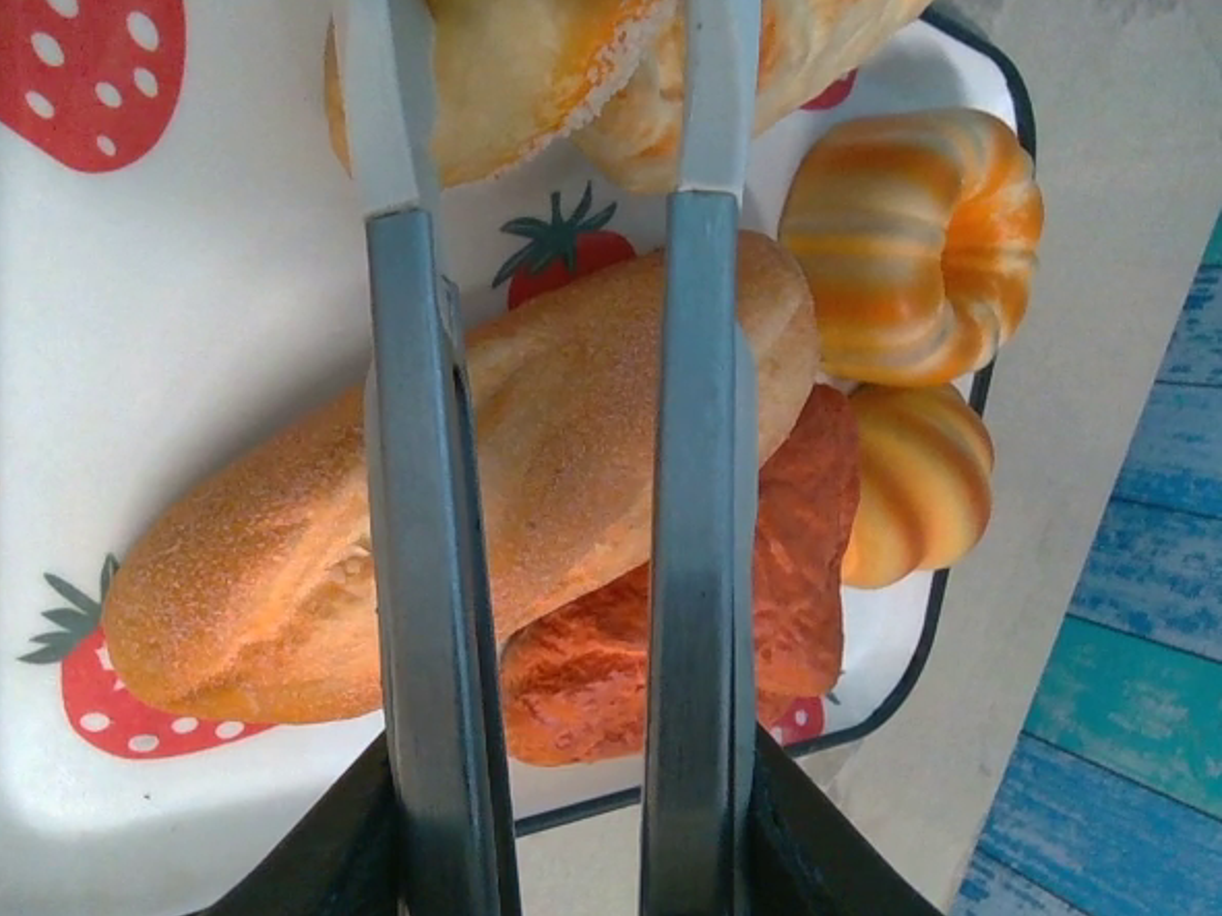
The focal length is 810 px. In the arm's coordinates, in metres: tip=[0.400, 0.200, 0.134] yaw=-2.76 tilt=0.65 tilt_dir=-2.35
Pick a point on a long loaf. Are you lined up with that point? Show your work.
Long loaf: pixel (522, 447)
Going straight down, the gripper lands at: (348, 575)
Error right in the picture: about 0.039 m
Error up in the picture: about 0.021 m
Picture right, in the arm's axes = (cos(yaw), sin(yaw)) = (cos(-2.76), sin(-2.76)) = (-0.928, -0.372)
Picture up, in the arm's axes = (-sin(yaw), cos(yaw)) = (0.372, -0.928)
Move = error right * picture right + error up * picture up = 0.039 * (-0.928, -0.372) + 0.021 * (0.372, -0.928) = (-0.028, -0.034) m
New position = tip + move = (0.400, 0.200) + (-0.028, -0.034) = (0.372, 0.166) m
Distance to move = sqrt((-0.028)^2 + (-0.034)^2) = 0.044 m
Lined up (within 0.02 m)? 0.044 >= 0.02, so no
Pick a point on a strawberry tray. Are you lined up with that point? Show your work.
Strawberry tray: pixel (23, 404)
Going straight down, the gripper lands at: (348, 575)
Error right in the picture: about -0.048 m
Error up in the picture: about 0.034 m
Picture right, in the arm's axes = (cos(yaw), sin(yaw)) = (cos(-2.76), sin(-2.76)) = (-0.928, -0.372)
Picture up, in the arm's axes = (-sin(yaw), cos(yaw)) = (0.372, -0.928)
Move = error right * picture right + error up * picture up = -0.048 * (-0.928, -0.372) + 0.034 * (0.372, -0.928) = (0.057, -0.014) m
New position = tip + move = (0.400, 0.200) + (0.057, -0.014) = (0.457, 0.186) m
Distance to move = sqrt(0.057^2 + (-0.014)^2) = 0.059 m
Lined up (within 0.02 m)? 0.059 >= 0.02, so no
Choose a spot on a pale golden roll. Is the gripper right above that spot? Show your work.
Pale golden roll: pixel (522, 75)
Going straight down, the gripper lands at: (348, 575)
Error right in the picture: about 0.028 m
Error up in the picture: about 0.088 m
Picture right, in the arm's axes = (cos(yaw), sin(yaw)) = (cos(-2.76), sin(-2.76)) = (-0.928, -0.372)
Picture up, in the arm's axes = (-sin(yaw), cos(yaw)) = (0.372, -0.928)
Move = error right * picture right + error up * picture up = 0.028 * (-0.928, -0.372) + 0.088 * (0.372, -0.928) = (0.007, -0.092) m
New position = tip + move = (0.400, 0.200) + (0.007, -0.092) = (0.407, 0.108) m
Distance to move = sqrt(0.007^2 + (-0.092)^2) = 0.092 m
Lined up (within 0.02 m)? 0.092 >= 0.02, so no
